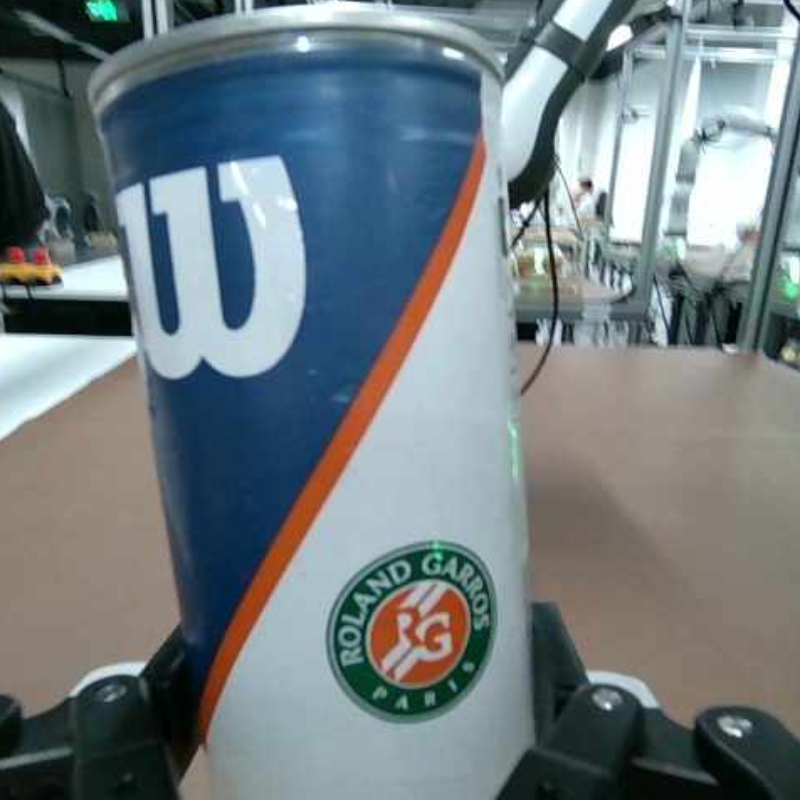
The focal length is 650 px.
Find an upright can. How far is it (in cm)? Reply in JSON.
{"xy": [330, 399], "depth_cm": 9.9}
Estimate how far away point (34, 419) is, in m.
0.823
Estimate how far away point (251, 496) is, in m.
0.103
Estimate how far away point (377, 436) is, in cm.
10.1
